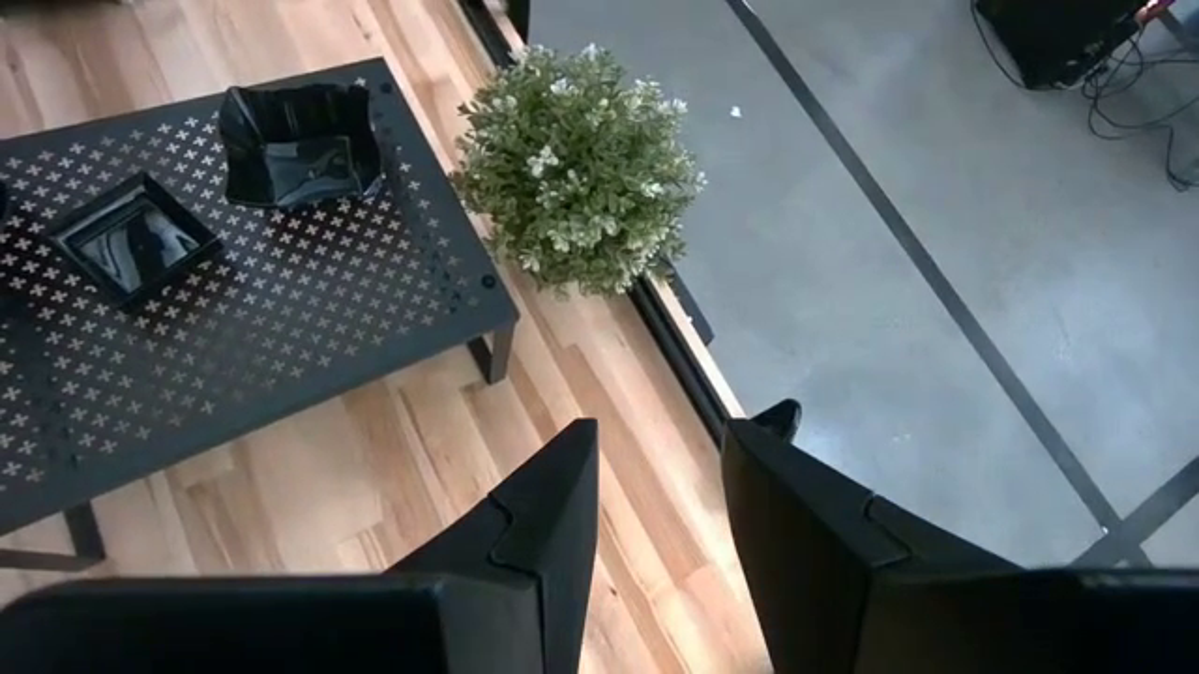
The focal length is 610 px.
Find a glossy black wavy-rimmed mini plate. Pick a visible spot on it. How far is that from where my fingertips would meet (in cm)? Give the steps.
Where the fingertips would meet: pixel (670, 442), depth ≈ 10.9 cm
Glossy black wavy-rimmed mini plate: pixel (296, 137), depth ≈ 40.0 cm
Forward = object depth − fingertip depth = 40.0 − 10.9 = 29.1 cm
Right of the fingertips ≈ -21.8 cm
Down from the fingertips ≈ -15.2 cm
Total distance = √(forward² + right² + down²) = √(29.1² + (-21.8)² + (-15.2)²) = 39.4 cm
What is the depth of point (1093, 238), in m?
2.018
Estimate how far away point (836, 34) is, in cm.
214.0
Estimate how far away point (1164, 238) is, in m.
2.097
